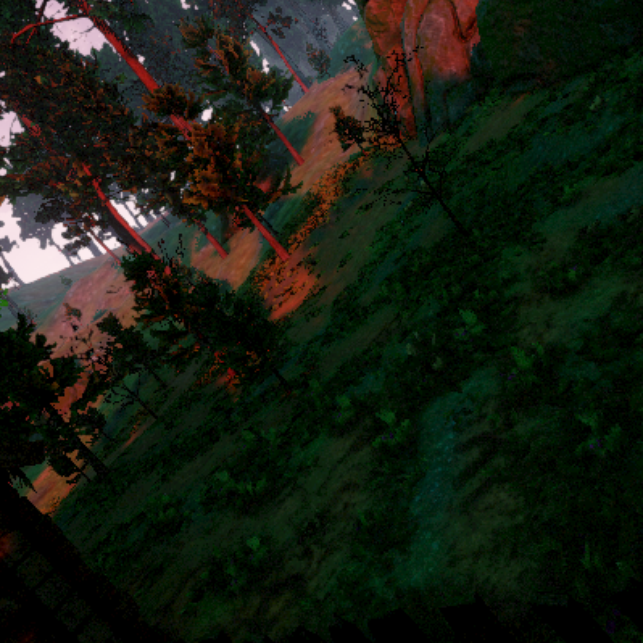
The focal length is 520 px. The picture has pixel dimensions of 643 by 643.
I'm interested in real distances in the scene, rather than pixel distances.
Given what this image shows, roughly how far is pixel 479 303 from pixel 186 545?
722cm

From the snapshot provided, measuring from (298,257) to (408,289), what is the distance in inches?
586

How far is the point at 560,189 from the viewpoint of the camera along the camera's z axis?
1169cm

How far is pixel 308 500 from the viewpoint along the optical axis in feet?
28.1

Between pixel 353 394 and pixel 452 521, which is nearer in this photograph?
pixel 452 521

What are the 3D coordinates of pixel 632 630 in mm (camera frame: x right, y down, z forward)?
(2047, 1999, 3545)

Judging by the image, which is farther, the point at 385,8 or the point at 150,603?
the point at 385,8

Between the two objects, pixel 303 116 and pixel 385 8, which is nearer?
pixel 385 8

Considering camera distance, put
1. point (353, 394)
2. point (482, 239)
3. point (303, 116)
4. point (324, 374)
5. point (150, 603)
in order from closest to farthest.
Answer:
point (150, 603) < point (353, 394) < point (482, 239) < point (324, 374) < point (303, 116)

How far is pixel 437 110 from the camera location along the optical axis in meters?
24.4

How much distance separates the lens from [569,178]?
12007 mm

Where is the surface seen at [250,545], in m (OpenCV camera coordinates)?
(-1.00, 3.19, 8.05)

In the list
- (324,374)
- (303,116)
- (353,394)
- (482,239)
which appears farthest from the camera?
(303,116)

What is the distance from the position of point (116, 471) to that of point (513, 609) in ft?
61.2

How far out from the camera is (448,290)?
37.5ft

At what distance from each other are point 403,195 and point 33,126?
53979mm

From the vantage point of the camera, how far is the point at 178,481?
1440 cm

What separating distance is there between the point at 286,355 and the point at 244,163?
45.0 ft

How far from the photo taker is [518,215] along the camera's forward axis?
12.5 metres

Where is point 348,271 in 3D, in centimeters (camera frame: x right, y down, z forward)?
(118, -214, 2112)

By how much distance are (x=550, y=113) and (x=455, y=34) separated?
466 inches

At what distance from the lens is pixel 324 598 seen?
6340mm

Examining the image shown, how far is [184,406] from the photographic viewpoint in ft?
76.2
